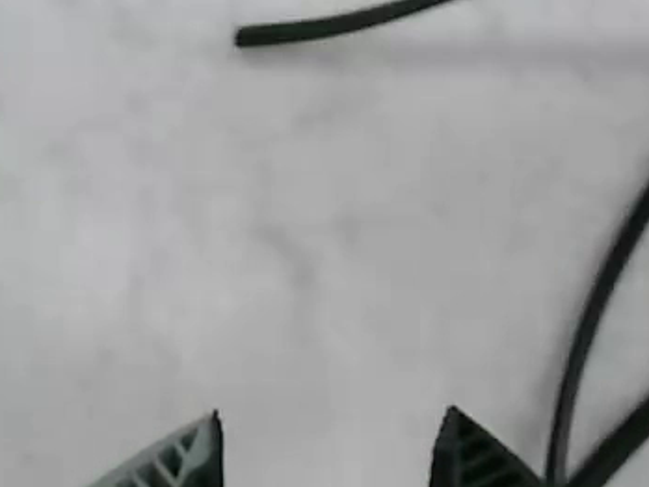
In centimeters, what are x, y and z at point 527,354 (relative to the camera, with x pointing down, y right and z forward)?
(2.0, 3.7, 15.6)

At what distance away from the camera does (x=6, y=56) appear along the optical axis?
18.0 centimetres

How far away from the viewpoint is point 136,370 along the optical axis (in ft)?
0.540

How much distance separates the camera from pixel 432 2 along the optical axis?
16.8cm

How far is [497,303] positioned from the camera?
0.158 meters

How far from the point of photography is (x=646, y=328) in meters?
0.154

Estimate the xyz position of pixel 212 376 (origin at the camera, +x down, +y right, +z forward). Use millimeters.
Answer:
(26, -22, 162)

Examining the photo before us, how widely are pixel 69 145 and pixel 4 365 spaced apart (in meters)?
0.048

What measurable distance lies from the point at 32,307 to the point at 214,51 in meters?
0.065

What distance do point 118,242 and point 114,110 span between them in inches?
1.10

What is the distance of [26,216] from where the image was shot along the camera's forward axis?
0.173m

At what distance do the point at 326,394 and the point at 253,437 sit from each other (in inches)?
0.64

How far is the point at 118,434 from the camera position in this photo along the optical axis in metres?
0.163

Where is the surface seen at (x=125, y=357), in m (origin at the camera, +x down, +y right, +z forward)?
(0.023, -0.040, 0.165)

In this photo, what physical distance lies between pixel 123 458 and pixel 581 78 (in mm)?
114

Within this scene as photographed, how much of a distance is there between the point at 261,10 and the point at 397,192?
0.047 meters

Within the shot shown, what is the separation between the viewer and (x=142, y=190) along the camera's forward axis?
171 mm

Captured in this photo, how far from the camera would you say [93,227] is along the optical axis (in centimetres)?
17.1
